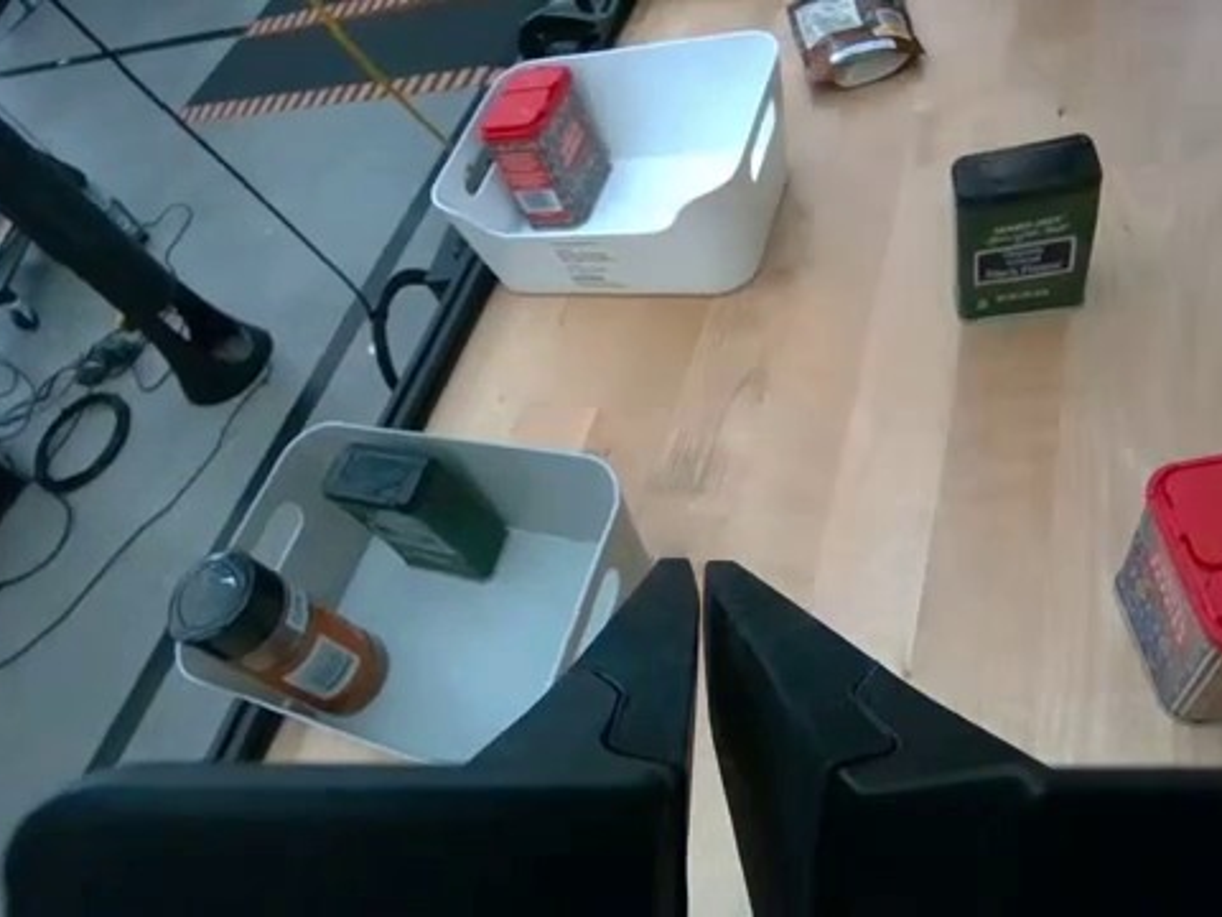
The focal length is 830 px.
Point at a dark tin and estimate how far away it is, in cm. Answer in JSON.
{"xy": [413, 505], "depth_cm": 37.1}
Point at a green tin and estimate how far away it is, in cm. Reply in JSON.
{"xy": [1024, 233], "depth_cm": 36.9}
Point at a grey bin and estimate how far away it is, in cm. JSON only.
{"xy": [563, 546], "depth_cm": 42.6}
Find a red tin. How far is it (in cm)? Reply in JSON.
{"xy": [540, 143], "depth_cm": 50.2}
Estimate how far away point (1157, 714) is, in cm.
30.3
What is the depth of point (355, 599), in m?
0.451
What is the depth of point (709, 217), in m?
0.434
